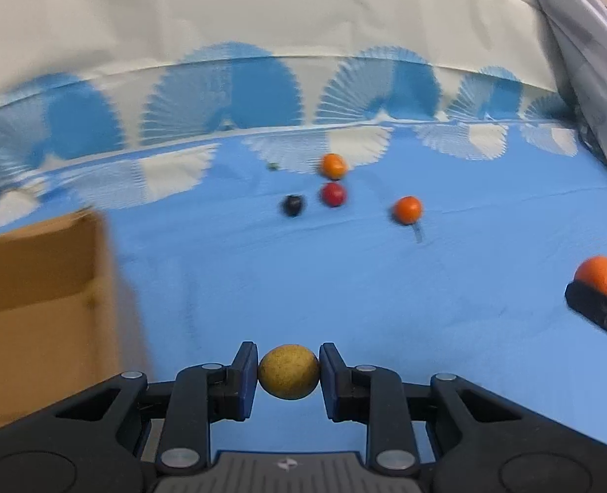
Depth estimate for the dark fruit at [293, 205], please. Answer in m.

0.466

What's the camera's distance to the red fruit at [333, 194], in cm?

48.6

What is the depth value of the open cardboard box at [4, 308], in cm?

30.5

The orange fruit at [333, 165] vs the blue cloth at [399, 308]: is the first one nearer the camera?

No.

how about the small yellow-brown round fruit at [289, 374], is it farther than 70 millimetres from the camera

Yes.

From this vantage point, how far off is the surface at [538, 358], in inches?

13.8

